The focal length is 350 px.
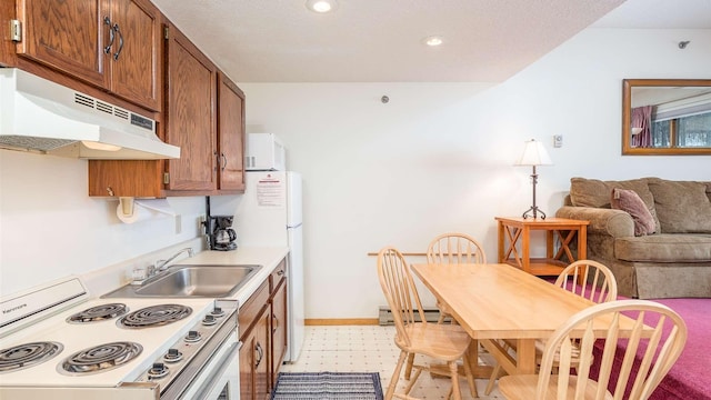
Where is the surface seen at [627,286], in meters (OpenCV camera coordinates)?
(2.20, 0.70, 2.86)

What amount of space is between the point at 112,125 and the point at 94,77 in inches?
6.1

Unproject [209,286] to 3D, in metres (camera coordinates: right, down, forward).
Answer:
(-0.86, 0.51, 2.09)

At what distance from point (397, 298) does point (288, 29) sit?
1828 millimetres

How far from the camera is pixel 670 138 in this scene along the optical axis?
11.7ft

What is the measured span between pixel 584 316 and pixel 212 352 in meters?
1.21

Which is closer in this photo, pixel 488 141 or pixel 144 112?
pixel 144 112

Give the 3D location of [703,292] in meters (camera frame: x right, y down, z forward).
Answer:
(2.80, 0.74, 2.84)

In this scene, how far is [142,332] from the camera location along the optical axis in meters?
1.12

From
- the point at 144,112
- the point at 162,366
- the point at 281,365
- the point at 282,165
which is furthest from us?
the point at 282,165

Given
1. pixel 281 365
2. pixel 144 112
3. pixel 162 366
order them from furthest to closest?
pixel 281 365 > pixel 144 112 > pixel 162 366

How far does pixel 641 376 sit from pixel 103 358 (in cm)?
164

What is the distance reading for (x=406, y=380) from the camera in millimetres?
2395

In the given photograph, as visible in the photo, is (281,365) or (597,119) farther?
(597,119)

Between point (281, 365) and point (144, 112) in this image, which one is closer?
point (144, 112)

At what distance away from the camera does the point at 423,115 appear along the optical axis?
3439 millimetres

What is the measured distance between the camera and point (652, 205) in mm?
3316

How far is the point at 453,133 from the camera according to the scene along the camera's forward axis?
3.45m

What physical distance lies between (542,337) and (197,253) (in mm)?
2227

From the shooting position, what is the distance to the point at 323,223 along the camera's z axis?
11.3 feet

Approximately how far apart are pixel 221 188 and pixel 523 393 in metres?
1.93

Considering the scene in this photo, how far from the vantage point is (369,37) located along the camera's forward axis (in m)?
2.34

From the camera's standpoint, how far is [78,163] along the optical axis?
4.89 feet
